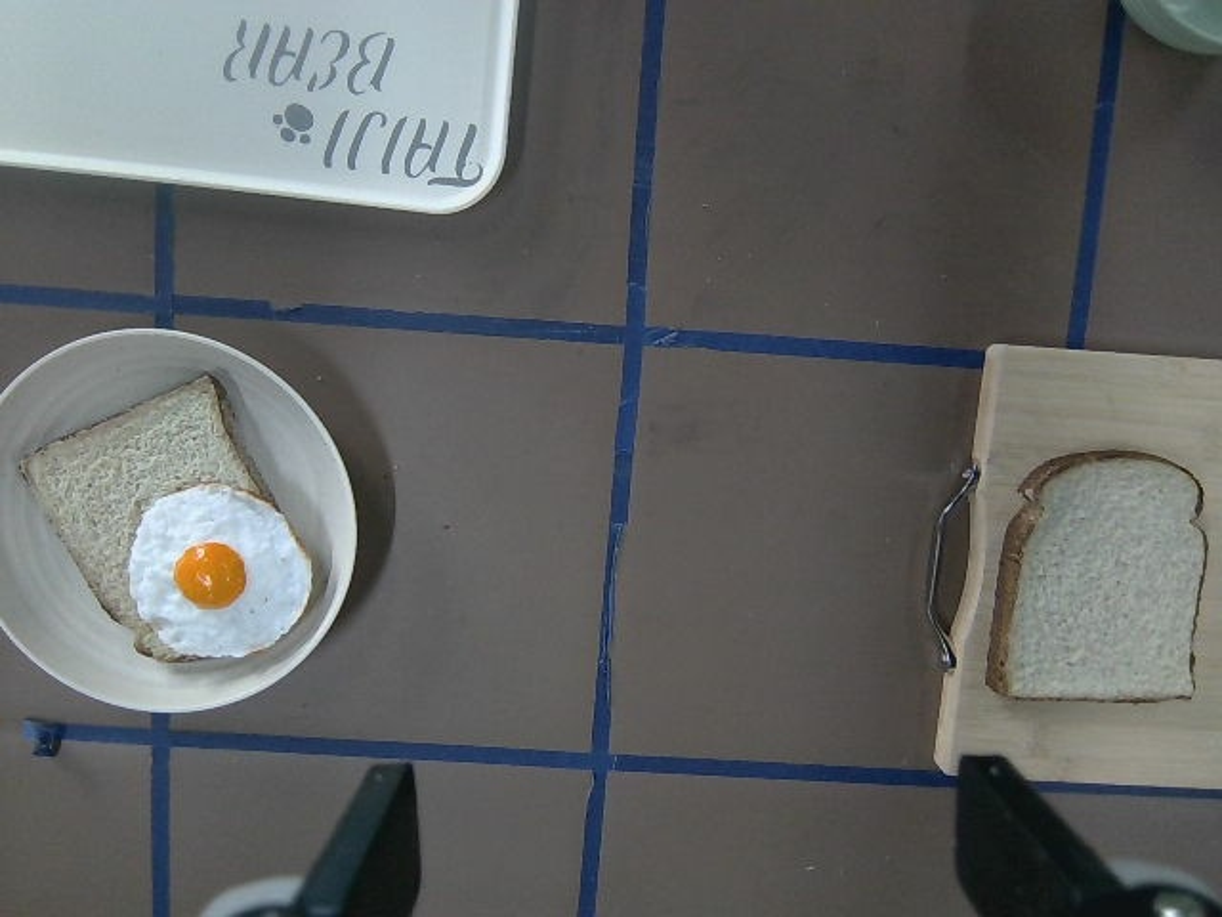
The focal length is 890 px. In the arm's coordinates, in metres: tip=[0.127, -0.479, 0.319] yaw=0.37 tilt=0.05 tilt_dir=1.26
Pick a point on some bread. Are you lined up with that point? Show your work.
Bread: pixel (1100, 574)
Where the gripper would land: (621, 521)
Offset right in the picture ~ 0.253 m
Offset up in the picture ~ -0.032 m
Picture right, in the arm's axes = (cos(yaw), sin(yaw)) = (cos(0.37), sin(0.37)) = (0.932, 0.362)
Picture up, in the arm's axes = (-sin(yaw), cos(yaw)) = (-0.362, 0.932)
Move = offset right * picture right + offset up * picture up = 0.253 * (0.932, 0.362) + (-0.032) * (-0.362, 0.932) = (0.247, 0.062) m
Goal = tip + move = (0.127, -0.479) + (0.247, 0.062) = (0.374, -0.417) m
Length of the move = sqrt(0.247**2 + 0.062**2) = 0.255 m
Lined up (within 0.02 m)? 0.255 >= 0.02, so no
